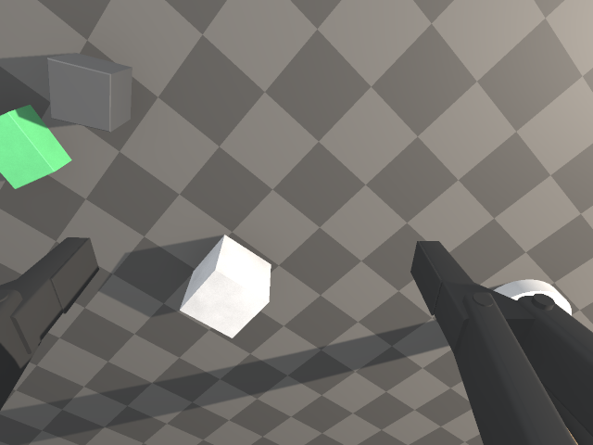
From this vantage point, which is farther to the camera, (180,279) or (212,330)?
(212,330)

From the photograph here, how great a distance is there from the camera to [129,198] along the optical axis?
299mm

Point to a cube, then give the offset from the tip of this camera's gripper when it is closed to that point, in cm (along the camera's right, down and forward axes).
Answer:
[228,287], offset (-4.0, 4.0, 16.4)

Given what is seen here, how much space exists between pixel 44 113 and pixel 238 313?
208mm

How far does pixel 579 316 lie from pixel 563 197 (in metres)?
0.154

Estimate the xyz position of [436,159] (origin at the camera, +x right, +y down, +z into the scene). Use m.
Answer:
(0.112, -0.050, 0.291)

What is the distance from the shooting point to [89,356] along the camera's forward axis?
387 mm

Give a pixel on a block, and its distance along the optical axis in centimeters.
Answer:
(89,91), 22.4 centimeters

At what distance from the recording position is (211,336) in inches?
14.91

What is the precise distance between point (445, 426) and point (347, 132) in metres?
0.414

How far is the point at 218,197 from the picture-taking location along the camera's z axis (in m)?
0.301

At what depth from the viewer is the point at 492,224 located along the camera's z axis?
0.322 meters

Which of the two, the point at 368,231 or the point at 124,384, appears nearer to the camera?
the point at 368,231

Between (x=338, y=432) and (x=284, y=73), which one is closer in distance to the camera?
(x=284, y=73)

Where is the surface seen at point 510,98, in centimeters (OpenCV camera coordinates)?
(15.9, -9.2, 26.9)

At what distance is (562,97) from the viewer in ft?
0.886

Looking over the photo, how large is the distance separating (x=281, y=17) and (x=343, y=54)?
48 mm

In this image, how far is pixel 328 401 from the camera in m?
0.437

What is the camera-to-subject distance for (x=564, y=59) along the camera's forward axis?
0.257 m
